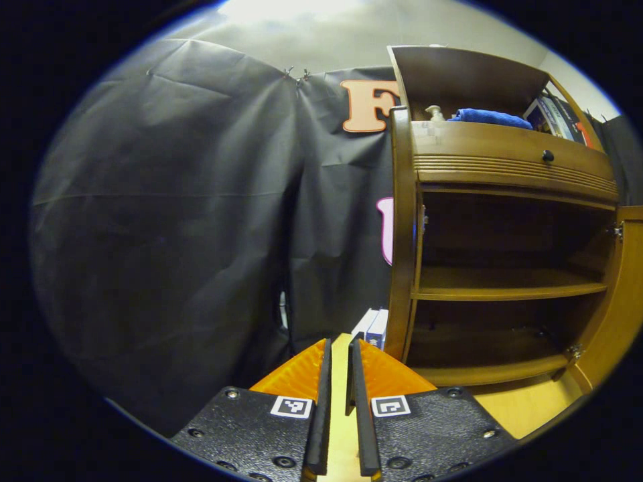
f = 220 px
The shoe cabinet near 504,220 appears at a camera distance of 49.2 cm.
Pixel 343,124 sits 71.8 cm from the camera.
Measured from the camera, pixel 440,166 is 29.5 cm away.
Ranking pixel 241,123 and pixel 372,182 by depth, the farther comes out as pixel 372,182.
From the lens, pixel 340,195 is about 68.7 cm away.
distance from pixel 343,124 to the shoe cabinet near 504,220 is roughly 70.2 cm
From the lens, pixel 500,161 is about 24.4 cm away.
